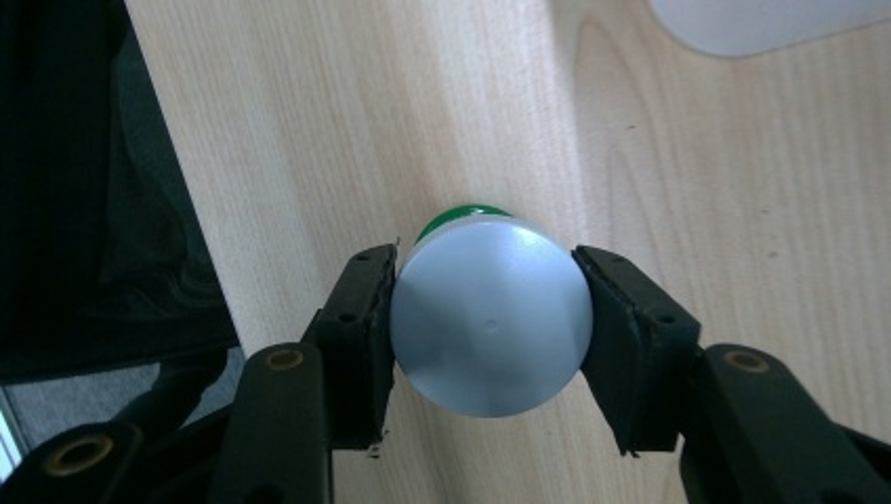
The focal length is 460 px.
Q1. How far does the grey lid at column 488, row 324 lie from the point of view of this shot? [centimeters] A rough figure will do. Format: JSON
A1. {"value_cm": 8}

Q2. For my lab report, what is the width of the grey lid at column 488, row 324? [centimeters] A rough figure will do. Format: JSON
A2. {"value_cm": 4}

